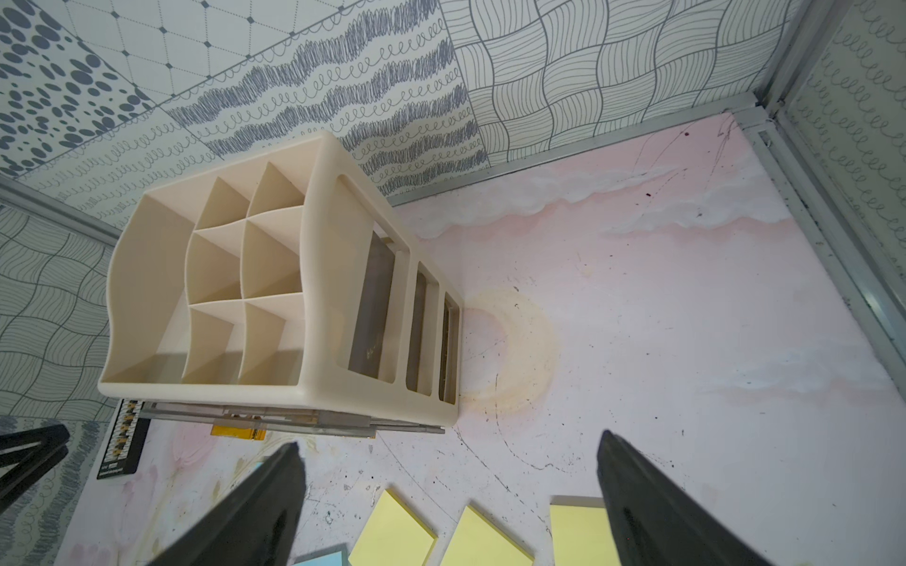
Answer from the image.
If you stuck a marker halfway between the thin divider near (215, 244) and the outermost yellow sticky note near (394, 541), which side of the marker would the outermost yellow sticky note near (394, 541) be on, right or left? right
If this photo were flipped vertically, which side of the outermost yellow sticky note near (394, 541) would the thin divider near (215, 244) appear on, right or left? left
